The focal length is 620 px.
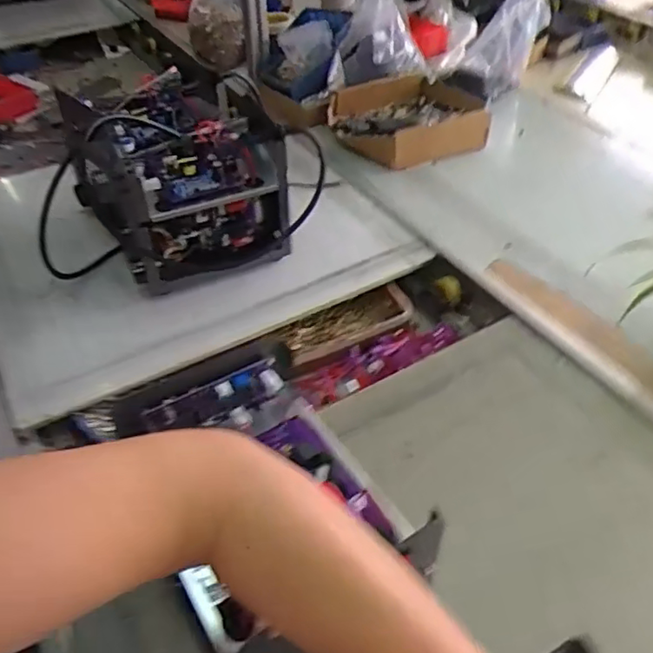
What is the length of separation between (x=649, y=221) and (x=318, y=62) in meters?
0.68

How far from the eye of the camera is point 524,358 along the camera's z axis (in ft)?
2.47

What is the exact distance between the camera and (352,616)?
26.7 centimetres

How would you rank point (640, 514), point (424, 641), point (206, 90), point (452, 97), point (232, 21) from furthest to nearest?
point (232, 21) → point (452, 97) → point (206, 90) → point (640, 514) → point (424, 641)

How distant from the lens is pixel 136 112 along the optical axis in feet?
3.08

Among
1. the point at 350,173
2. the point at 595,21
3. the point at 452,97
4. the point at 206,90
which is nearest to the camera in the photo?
the point at 206,90

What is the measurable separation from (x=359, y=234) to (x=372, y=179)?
0.21m

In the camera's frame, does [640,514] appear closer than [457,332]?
Yes

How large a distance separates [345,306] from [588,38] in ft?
4.47

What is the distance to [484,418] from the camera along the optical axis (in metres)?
0.69

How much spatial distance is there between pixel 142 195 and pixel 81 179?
26.7cm

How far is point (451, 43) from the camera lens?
1404 mm

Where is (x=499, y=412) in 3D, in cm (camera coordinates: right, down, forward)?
(19.3, 9.6, 69.1)

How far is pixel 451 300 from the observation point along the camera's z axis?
0.89 meters

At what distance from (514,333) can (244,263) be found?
38.2cm

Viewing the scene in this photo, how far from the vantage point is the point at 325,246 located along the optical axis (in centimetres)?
94.9

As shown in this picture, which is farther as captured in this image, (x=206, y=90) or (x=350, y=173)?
(x=350, y=173)

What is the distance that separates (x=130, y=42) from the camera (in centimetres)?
187.5

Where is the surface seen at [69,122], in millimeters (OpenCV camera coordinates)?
(-383, -304, 923)

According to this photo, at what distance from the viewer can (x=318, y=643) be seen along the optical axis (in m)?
0.28

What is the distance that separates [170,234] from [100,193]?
0.769 ft

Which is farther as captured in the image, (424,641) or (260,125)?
(260,125)

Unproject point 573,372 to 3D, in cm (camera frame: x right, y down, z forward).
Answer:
(29.2, 5.4, 73.2)
